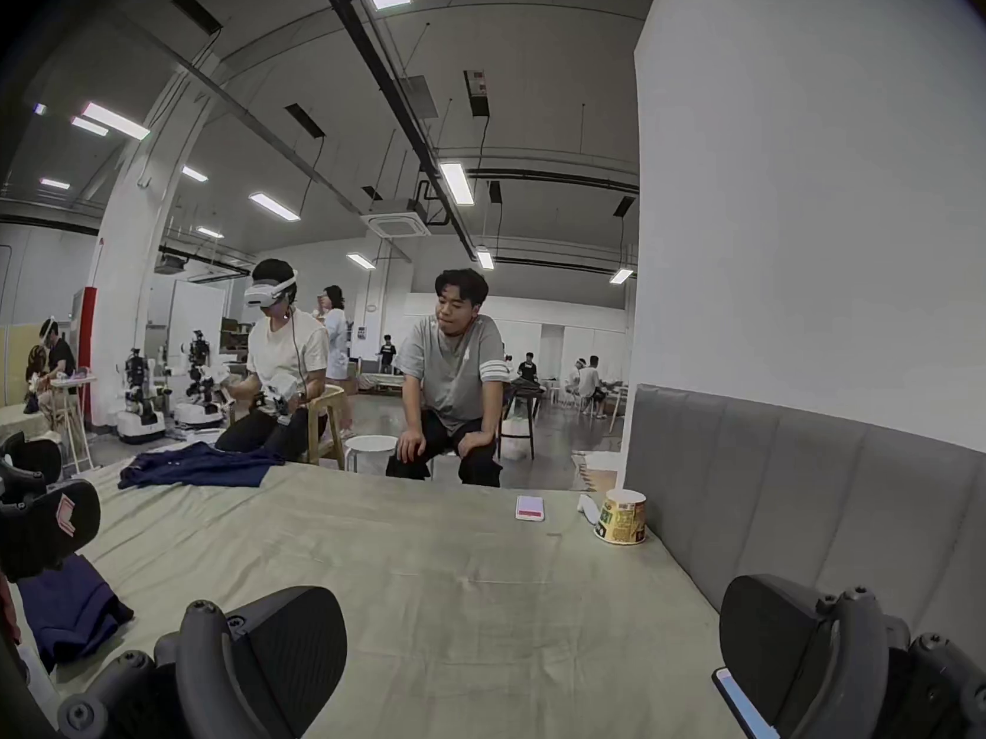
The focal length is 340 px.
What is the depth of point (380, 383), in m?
7.29
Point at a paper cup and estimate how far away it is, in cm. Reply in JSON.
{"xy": [622, 514], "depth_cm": 75.3}
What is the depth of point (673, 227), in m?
1.02
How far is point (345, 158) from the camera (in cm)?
472.9
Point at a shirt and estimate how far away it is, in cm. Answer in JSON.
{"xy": [452, 367], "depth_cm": 141.4}
